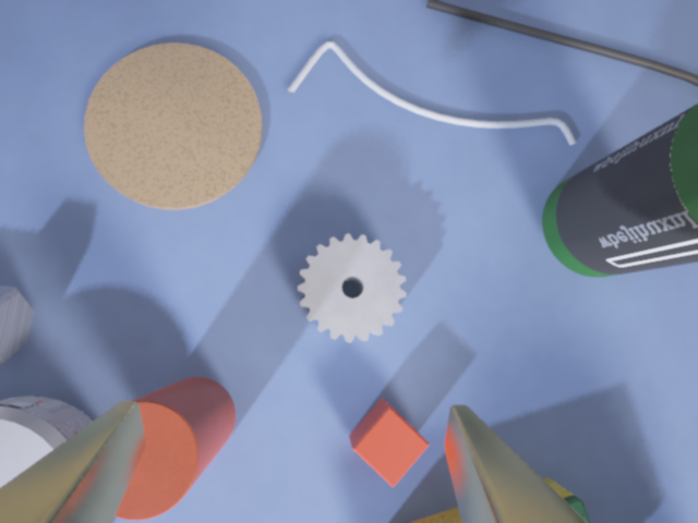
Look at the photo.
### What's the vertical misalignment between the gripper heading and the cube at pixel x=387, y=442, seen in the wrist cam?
6.2 centimeters down

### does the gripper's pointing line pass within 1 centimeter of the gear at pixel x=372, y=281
no

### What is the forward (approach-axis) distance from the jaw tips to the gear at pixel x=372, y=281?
9.5 centimeters

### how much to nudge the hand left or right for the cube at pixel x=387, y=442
3.3 centimeters right

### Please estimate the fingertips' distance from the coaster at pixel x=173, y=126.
17.7 centimeters

